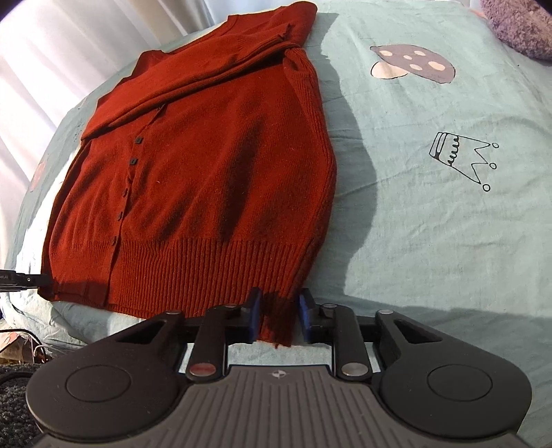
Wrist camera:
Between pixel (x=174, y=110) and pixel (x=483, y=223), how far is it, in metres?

0.344 metres

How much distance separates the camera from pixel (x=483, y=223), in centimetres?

13.6 centimetres

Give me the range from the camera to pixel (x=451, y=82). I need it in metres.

0.183 metres

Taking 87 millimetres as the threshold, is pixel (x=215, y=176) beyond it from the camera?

yes

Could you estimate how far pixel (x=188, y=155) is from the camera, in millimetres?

232 millimetres

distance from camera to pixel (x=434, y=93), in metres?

0.184 metres

